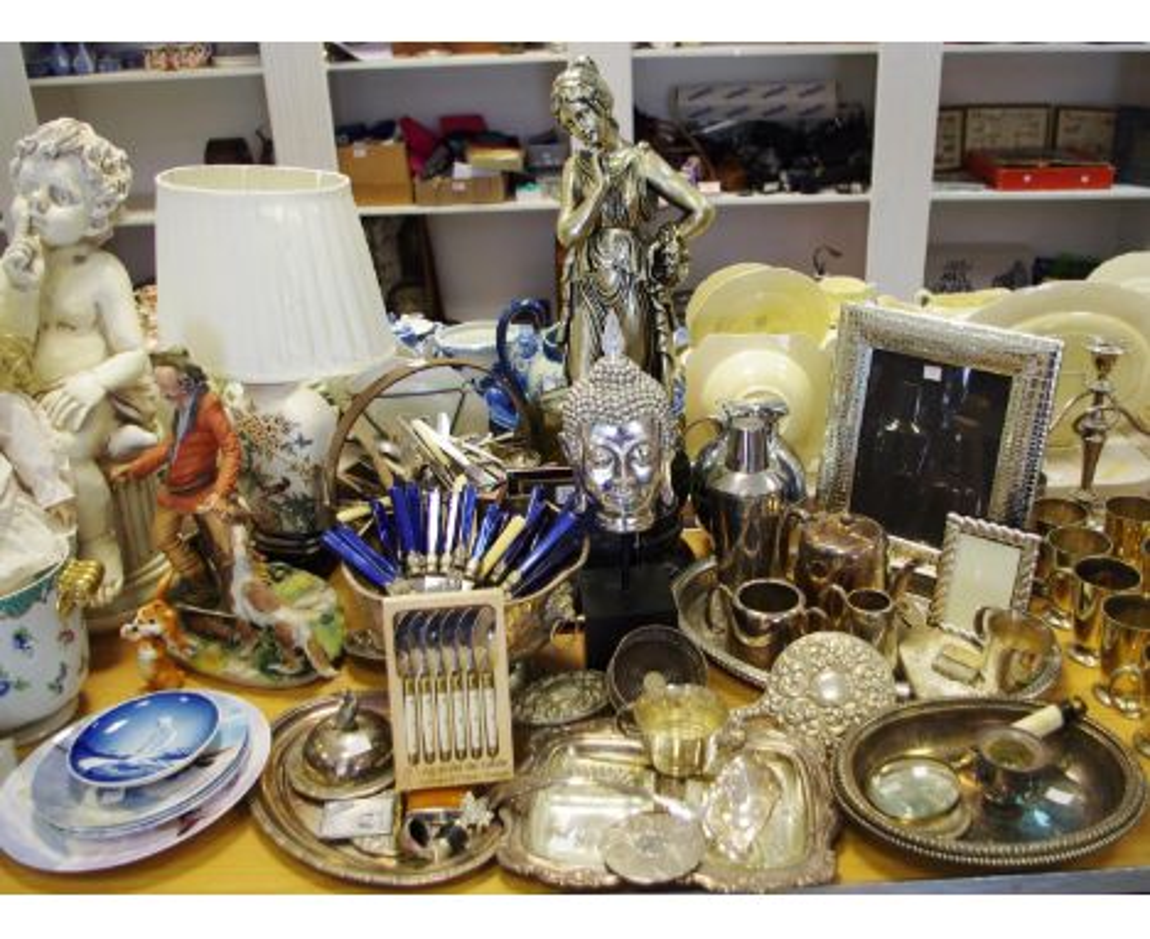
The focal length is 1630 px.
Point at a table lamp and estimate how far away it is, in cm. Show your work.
Position in the image: (269, 323)
Endpoints: (244, 165), (308, 564)
Apparent size = √((308 − 244)² + (564 − 165)²) = 404 px
Real size ≈ 43.0 cm
Depth = focal length × real size / apparent size = 1630 × 43.0 / 404 = 173.5 cm
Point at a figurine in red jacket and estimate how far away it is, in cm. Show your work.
Position in the image: (192, 478)
Endpoints: (185, 355), (197, 605)
Apparent size = √((197 − 185)² + (605 − 355)²) = 250 px
Real size ≈ 25.1 cm
Depth = focal length × real size / apparent size = 1630 × 25.1 / 250 = 163.7 cm
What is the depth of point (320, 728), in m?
1.53
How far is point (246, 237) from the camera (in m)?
1.70
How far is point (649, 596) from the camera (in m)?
1.62
